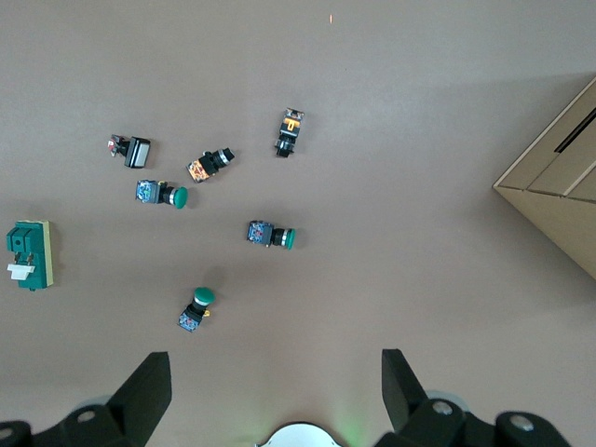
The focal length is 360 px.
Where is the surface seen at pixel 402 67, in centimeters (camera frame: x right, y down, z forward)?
(16.6, -25.6, 58.2)

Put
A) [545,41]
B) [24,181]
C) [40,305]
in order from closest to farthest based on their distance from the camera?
[545,41] < [24,181] < [40,305]

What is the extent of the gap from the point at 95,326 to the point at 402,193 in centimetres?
62.3

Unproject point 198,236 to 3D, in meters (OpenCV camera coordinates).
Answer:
(-0.181, 0.020, 0.644)

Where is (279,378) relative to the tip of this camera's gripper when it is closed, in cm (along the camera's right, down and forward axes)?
(-2.9, 23.8, 53.2)

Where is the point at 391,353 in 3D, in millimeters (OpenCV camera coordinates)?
(37, 52, 144)

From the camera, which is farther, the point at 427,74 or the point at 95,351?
the point at 95,351

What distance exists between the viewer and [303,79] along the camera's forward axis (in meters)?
0.589

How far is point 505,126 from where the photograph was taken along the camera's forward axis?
59.5cm

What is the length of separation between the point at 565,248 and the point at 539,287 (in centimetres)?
8.6

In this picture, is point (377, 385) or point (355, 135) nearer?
point (355, 135)

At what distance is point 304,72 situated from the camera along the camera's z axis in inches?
23.09

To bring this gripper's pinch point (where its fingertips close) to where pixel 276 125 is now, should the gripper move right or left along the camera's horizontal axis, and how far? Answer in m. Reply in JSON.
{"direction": "left", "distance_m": 0.030}

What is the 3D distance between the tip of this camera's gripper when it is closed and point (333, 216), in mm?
479

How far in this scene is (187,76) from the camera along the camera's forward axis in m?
0.592

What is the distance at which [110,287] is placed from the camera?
0.666 metres

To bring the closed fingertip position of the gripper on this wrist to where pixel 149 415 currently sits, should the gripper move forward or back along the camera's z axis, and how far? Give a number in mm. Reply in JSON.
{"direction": "back", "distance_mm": 35}

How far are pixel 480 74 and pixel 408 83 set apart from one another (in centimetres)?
11.8

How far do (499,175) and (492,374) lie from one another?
0.380 m

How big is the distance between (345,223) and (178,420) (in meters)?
0.519

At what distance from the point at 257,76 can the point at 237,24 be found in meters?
0.086

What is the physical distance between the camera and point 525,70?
57.7 cm

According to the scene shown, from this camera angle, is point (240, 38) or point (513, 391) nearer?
point (240, 38)

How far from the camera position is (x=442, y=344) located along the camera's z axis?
2.211 ft

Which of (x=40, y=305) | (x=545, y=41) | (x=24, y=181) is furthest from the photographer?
(x=40, y=305)

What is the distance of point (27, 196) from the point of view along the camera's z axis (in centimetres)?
63.6

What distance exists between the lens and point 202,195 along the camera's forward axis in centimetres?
62.9
